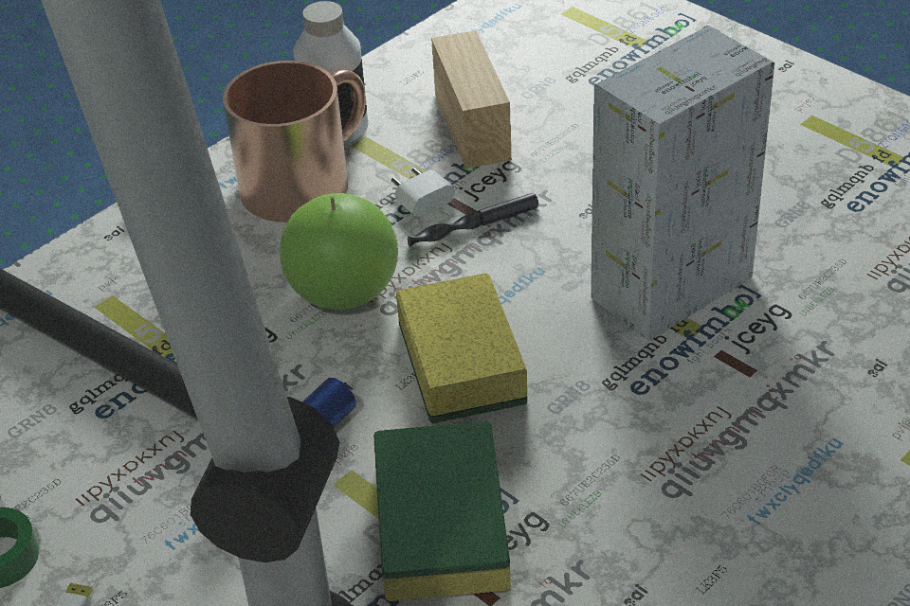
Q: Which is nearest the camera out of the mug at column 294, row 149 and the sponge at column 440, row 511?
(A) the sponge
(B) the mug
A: (A) the sponge
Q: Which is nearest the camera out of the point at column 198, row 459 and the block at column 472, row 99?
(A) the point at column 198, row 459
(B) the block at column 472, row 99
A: (A) the point at column 198, row 459
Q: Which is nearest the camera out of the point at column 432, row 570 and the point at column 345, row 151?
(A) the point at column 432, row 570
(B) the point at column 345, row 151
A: (A) the point at column 432, row 570
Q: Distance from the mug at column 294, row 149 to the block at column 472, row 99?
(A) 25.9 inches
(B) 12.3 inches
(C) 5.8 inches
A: (C) 5.8 inches
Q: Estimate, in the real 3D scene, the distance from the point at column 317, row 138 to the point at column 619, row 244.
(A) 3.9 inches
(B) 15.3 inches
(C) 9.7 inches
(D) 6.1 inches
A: (C) 9.7 inches
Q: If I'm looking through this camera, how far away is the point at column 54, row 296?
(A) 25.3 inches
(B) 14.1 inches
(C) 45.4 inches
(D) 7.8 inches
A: (C) 45.4 inches
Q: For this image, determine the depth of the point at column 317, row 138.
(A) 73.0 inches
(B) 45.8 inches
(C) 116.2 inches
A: (B) 45.8 inches
